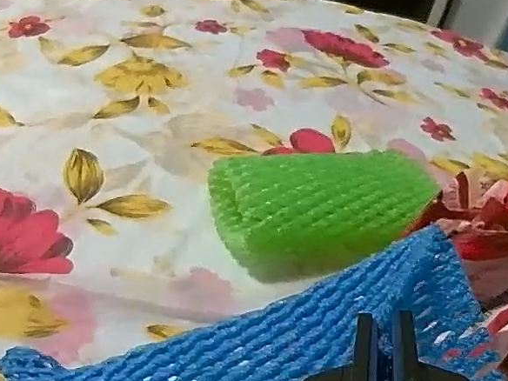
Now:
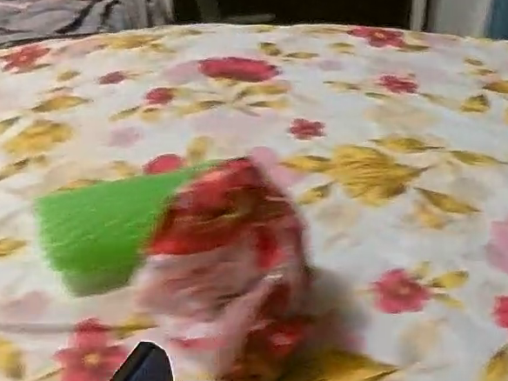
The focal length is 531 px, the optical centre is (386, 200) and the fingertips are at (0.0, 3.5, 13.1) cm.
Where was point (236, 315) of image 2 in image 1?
[506, 325]
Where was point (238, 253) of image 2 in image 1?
out of view
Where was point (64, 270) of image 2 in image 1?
[263, 251]
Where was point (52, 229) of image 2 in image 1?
[262, 199]
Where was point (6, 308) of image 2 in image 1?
[177, 289]
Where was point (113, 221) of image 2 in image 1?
[330, 203]
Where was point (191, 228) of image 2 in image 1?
[489, 235]
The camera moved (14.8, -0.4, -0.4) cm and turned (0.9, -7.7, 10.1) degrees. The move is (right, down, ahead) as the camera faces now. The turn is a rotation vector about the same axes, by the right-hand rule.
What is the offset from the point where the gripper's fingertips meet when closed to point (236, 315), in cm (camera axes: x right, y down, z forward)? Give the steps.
Match in image 1: (506, 325)
Lens distortion: small
With the camera's turn undone = (506, 325) rotated by (-0.9, 7.7, -10.1) degrees = (606, 309)
Parallax in x = 606 − 236 = 370 px
Pixels from centre = 606 − 386 = 220 px
Depth = (focal length × move right − pixels from centre × move ahead) / parallax = (531 × 14.8 − 220 × (-0.4)) / 370 = (7858.8 − (-88)) / 370 = 7946.8 / 370 = 21.5 cm
Right of the camera ≈ -6.4 cm
Down from the camera ≈ 4.8 cm
Offset = (right, down, depth) − fingertips = (-6.4, 4.8, 21.5) − (0.0, 3.5, 13.1) = (-6.4, 1.3, 8.4) cm
Between the fingers? no
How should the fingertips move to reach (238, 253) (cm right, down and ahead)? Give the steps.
Match in image 1: out of view, so can't triangulate
Estimated depth ≈ 21.4 cm
Right of the camera = (x − centre x) × depth / focal length = (238 − 386) × 21.4 / 531 = -6.0 cm
Down from the camera = (y − centre y) × depth / focal length = (253 − 200) × 21.4 / 531 = 2.1 cm
Offset = (right, down, depth) − fingertips = (-6.0, 2.1, 21.4) − (0.0, 3.5, 13.1) = (-6.0, -1.4, 8.3) cm
Between the fingers? no
